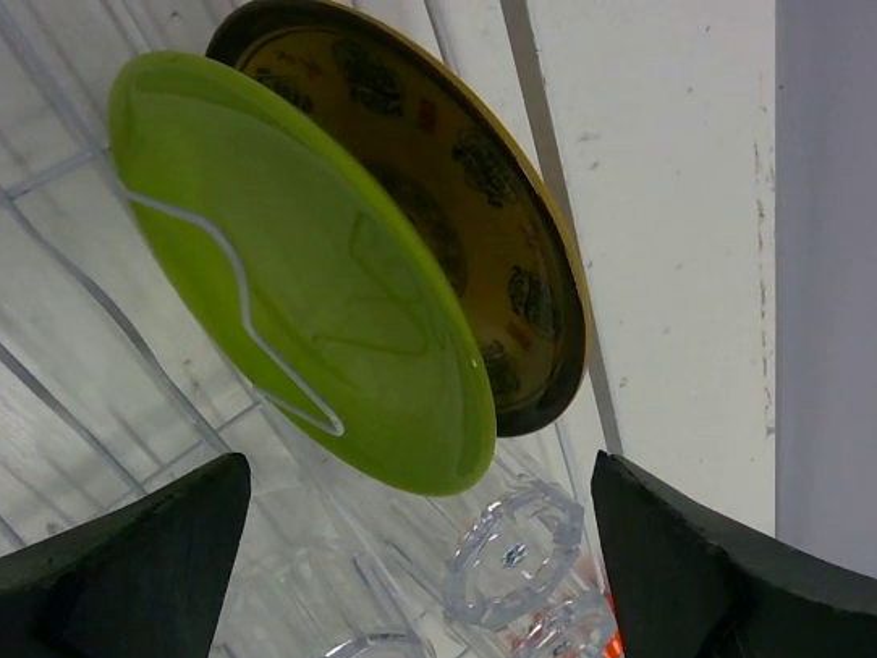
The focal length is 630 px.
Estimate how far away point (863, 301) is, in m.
0.46
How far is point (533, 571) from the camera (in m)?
0.25
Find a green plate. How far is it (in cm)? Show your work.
Position in the image: (288, 251)
Opposite edges: (127, 64), (480, 476)
Size in pixels = √((480 - 127)² + (476 - 64)²) = 543 px
Real size ≈ 13.5 cm
Depth = focal length · real size / size in pixels = 630 · 13.5 / 543 = 15.7 cm
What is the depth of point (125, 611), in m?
0.09
